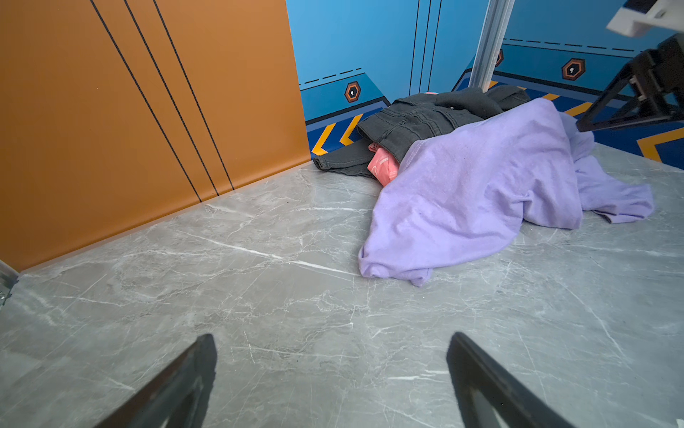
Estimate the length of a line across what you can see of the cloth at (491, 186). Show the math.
True size ≈ 18.1 cm
Endpoints: (472, 123), (509, 243)
Size in pixels = √((509 − 472)² + (243 − 123)²) = 126 px
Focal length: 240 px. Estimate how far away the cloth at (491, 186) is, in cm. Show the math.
Depth = focal length × true size / size in pixels = 240 × 18.1 / 126 = 34.5 cm
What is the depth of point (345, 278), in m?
0.35
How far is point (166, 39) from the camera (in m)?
0.38
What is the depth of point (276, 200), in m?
0.49
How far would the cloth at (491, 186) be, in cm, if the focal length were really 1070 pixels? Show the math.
Depth = focal length × true size / size in pixels = 1070 × 18.1 / 126 = 153.7 cm
